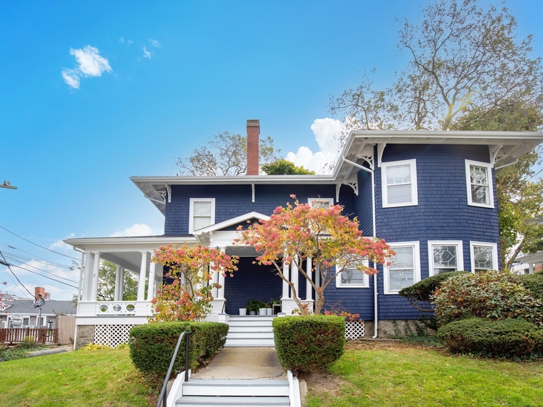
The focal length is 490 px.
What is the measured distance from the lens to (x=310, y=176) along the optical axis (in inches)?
733

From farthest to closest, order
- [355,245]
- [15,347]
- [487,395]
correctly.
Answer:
[15,347] > [355,245] > [487,395]

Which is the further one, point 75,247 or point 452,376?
point 75,247

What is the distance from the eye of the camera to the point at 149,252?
17459 mm

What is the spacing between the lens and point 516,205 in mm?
25696

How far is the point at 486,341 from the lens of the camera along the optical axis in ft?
32.9

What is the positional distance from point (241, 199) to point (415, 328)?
8.19 m

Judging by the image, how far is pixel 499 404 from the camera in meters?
7.90

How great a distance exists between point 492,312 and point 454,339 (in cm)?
125

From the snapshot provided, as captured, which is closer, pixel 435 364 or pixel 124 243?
pixel 435 364

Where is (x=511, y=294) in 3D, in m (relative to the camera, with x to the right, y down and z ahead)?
(5.46, 2.06, 11.36)

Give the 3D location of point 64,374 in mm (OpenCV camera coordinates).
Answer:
(-4442, 3674, 10517)

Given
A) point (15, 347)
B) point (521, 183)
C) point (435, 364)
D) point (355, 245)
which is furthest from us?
point (521, 183)

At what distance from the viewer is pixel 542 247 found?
35353mm

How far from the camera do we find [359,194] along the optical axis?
1799cm

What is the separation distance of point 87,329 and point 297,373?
1045 centimetres

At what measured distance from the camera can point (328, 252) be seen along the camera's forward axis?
1174 centimetres

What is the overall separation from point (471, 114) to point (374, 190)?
43.9 feet

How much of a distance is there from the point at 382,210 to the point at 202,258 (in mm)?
6340

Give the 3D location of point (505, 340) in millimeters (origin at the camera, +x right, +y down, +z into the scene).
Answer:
(4645, 2721, 9906)

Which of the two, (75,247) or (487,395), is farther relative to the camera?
(75,247)

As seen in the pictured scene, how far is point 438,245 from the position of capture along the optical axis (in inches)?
592

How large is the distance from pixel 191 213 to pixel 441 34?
1787 cm
